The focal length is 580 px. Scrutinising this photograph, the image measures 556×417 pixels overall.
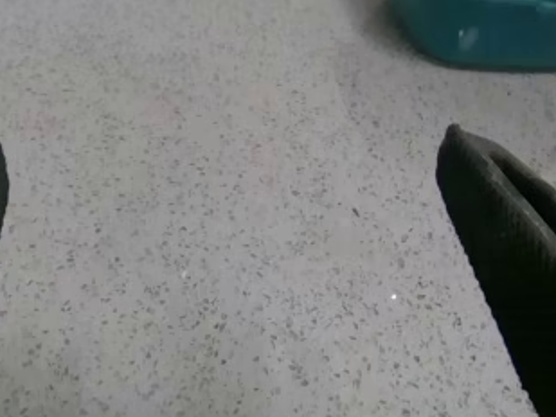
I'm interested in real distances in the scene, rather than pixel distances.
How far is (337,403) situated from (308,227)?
4.21 inches

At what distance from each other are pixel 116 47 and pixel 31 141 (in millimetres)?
122

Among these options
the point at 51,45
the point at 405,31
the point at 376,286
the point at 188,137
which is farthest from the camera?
the point at 405,31

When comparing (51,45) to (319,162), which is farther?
(51,45)

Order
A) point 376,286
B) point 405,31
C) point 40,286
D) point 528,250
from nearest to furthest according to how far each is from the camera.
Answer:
1. point 528,250
2. point 40,286
3. point 376,286
4. point 405,31

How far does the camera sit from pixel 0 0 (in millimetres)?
465

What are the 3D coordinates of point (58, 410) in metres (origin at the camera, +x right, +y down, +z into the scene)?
(-0.100, 0.093, 0.258)

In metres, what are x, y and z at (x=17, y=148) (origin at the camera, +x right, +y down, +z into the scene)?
(-0.170, -0.039, 0.357)

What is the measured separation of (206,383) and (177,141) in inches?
6.69

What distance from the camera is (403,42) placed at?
513mm

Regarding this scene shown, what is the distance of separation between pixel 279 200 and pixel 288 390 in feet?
0.402

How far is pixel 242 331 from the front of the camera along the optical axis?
0.996 feet

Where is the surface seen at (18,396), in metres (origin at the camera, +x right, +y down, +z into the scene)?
(-0.120, 0.088, 0.258)

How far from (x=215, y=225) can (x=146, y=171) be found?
6.0 cm

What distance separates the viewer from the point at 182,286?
314 mm

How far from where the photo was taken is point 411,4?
470mm

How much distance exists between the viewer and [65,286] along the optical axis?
299mm

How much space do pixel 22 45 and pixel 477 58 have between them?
361 mm

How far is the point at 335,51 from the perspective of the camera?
489mm

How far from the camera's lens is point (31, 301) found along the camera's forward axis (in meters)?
0.289

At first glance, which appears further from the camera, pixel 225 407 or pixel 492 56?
pixel 492 56

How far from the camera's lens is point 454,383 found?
1.010ft

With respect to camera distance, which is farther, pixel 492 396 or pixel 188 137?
pixel 188 137
